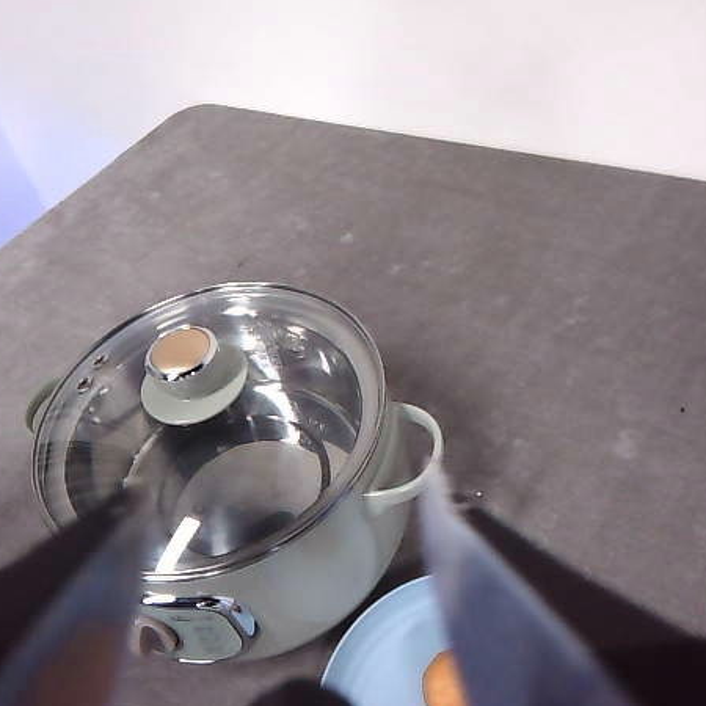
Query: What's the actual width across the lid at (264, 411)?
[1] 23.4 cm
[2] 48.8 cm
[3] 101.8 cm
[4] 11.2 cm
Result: 1
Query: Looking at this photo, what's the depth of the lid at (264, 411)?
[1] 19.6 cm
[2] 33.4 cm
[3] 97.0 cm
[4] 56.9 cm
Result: 4
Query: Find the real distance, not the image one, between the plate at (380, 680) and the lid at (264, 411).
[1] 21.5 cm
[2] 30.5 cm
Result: 1
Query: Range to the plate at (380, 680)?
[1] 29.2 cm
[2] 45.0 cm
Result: 2
